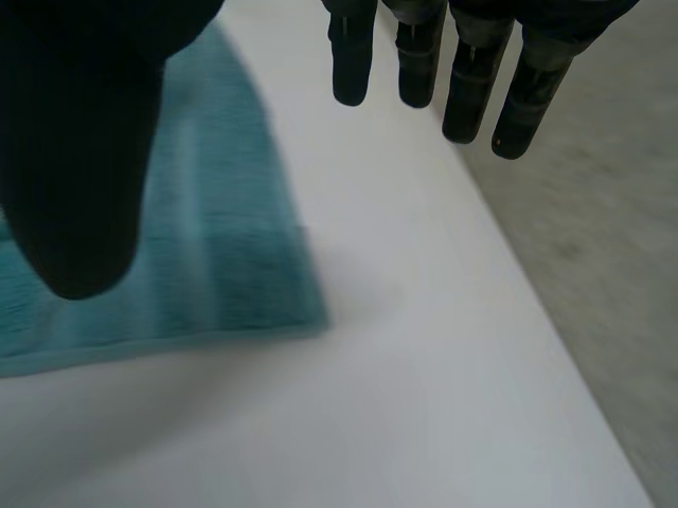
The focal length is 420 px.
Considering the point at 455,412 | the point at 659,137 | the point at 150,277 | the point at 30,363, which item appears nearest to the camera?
the point at 30,363

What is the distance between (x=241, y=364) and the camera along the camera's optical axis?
0.805ft

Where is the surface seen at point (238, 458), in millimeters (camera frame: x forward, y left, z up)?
(218, 51, -110)

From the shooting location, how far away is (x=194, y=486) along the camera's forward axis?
19.8cm

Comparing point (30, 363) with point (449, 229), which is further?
point (449, 229)

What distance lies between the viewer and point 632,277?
54.7 centimetres

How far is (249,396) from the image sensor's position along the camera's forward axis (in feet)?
0.784

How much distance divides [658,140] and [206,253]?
57.0 centimetres

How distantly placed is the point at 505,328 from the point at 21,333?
0.477m

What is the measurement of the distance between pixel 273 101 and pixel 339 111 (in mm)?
103

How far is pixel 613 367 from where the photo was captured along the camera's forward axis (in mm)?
566

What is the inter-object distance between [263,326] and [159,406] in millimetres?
81

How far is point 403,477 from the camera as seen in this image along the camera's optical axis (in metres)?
0.285

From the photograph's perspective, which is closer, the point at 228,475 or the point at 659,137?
the point at 228,475

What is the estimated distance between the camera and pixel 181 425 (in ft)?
0.681

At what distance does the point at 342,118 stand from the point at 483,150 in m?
0.301

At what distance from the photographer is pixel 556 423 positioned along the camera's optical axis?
1.553 ft

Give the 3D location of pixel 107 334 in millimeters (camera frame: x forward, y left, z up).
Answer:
(207, 113, -42)

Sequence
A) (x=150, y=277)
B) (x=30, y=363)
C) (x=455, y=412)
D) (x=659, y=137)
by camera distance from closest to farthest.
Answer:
(x=30, y=363), (x=150, y=277), (x=455, y=412), (x=659, y=137)

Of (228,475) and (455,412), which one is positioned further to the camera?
(455,412)

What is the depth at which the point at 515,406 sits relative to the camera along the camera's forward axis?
1.414 feet

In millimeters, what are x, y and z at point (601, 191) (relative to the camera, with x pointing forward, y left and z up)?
(566, -363, 82)

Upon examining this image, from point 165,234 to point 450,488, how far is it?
274 millimetres
